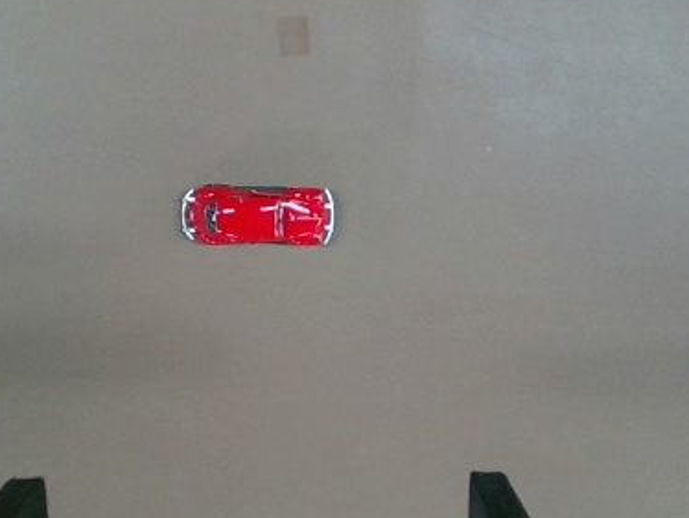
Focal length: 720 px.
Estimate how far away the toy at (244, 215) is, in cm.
56.0
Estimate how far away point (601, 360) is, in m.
0.599
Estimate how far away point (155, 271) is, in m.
0.570
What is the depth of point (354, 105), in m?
0.561
